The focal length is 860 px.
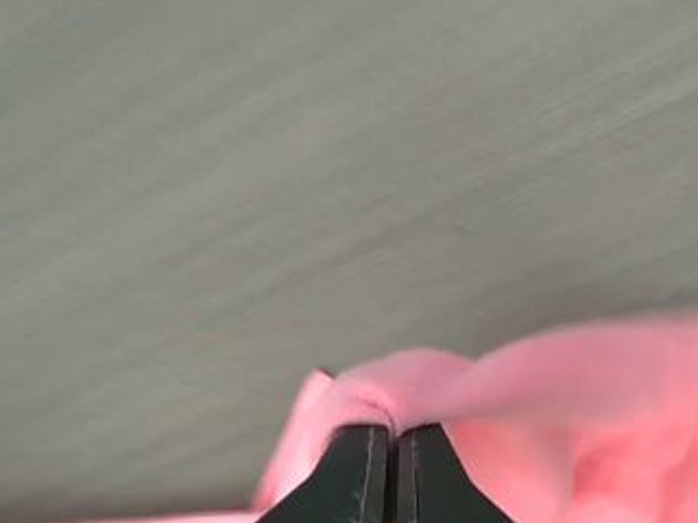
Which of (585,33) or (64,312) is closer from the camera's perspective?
(585,33)

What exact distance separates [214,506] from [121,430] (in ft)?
0.196

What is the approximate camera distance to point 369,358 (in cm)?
33.8

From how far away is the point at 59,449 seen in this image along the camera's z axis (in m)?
0.404

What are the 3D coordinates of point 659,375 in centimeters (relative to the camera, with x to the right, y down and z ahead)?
(10.6, 3.9, 28.1)

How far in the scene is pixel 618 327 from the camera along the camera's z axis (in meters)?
0.295

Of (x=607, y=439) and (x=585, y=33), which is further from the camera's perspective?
(x=585, y=33)

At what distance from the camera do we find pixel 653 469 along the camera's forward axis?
0.273 m

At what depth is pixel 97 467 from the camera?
0.393 metres

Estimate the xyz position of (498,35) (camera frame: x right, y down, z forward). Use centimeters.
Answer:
(5.7, -8.6, 33.1)

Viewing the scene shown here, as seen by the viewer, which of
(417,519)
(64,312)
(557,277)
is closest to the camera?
(417,519)

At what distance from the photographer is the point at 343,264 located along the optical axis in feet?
1.143

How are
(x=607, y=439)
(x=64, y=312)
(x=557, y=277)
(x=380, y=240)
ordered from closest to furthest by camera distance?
1. (x=607, y=439)
2. (x=557, y=277)
3. (x=380, y=240)
4. (x=64, y=312)

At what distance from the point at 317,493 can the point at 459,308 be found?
0.744 feet

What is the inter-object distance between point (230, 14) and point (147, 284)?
0.125m

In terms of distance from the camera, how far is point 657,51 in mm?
303

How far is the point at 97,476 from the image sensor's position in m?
0.392

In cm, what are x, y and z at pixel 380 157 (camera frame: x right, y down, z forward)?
(1.3, -4.1, 34.7)

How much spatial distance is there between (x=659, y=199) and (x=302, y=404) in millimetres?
159

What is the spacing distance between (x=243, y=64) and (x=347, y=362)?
0.140 meters

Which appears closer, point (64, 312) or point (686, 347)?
point (686, 347)

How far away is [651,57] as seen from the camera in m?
0.303

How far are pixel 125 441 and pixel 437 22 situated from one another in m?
0.226
